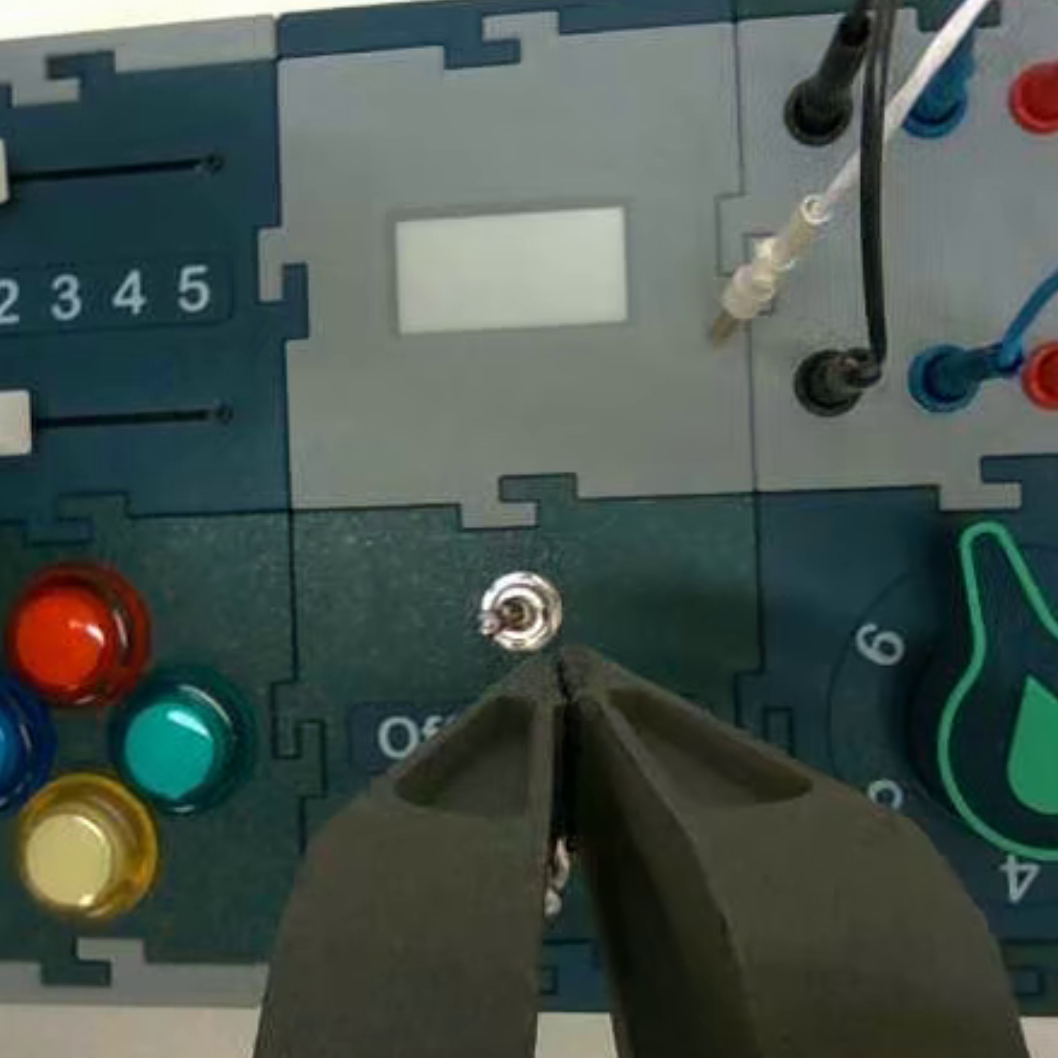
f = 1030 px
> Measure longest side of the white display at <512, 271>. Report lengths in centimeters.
around 5.1 centimeters
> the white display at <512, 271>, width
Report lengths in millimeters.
around 26 millimeters
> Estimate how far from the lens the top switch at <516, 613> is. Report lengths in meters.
around 0.226 meters
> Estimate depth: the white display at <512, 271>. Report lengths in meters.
around 0.227 meters
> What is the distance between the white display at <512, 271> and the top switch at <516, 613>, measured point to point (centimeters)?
around 7.6 centimeters
